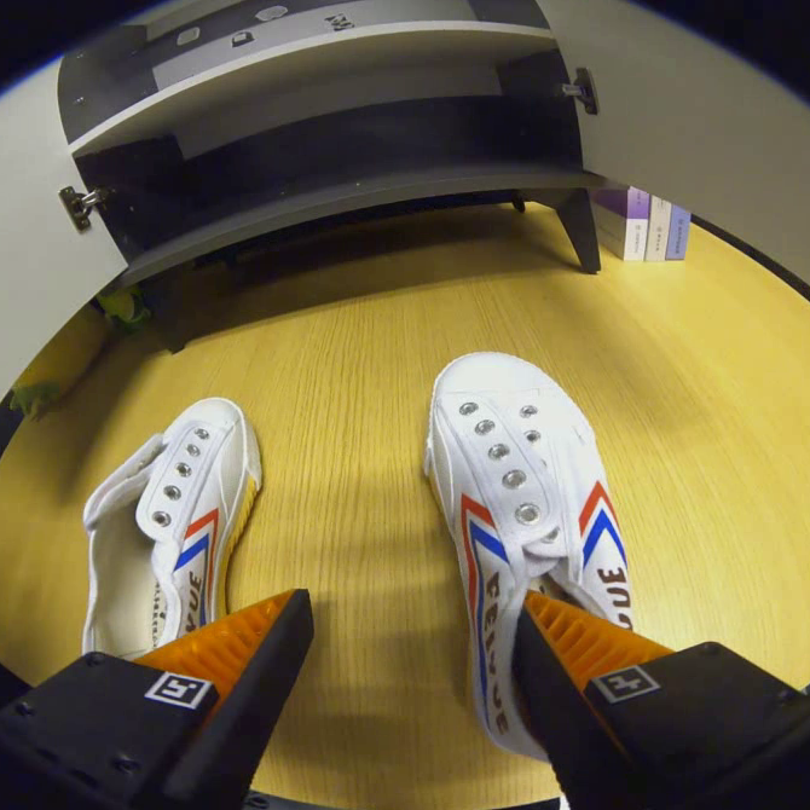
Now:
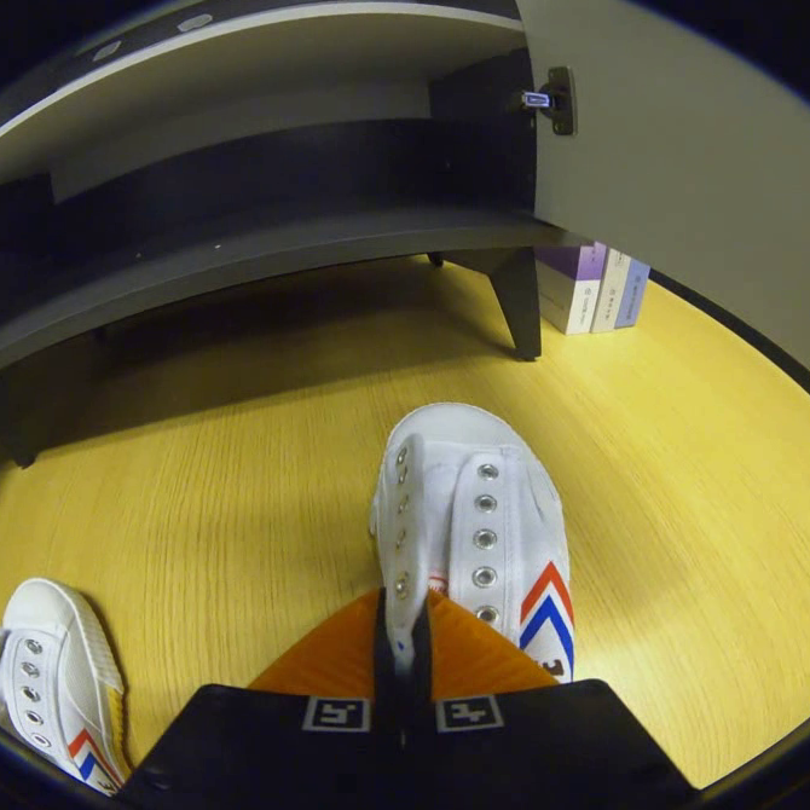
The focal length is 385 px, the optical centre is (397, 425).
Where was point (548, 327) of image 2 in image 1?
[607, 252]
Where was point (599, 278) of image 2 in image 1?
[646, 217]
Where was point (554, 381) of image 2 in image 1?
[614, 291]
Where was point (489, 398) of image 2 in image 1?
[561, 298]
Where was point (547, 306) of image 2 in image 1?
[604, 236]
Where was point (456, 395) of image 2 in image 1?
[533, 292]
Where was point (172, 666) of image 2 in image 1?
[307, 463]
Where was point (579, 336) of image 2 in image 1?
[635, 262]
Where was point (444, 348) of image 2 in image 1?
[524, 262]
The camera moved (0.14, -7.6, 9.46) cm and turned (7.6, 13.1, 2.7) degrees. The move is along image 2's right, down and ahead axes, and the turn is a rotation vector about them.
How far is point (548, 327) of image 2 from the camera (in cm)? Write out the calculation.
Match in image 1: (607, 252)
Lens distortion: too large to triangulate
Depth by eye ~ 33.5 cm
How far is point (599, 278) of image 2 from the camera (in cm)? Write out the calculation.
Match in image 1: (646, 217)
Lens distortion: too large to triangulate
Depth by eye ~ 28.8 cm
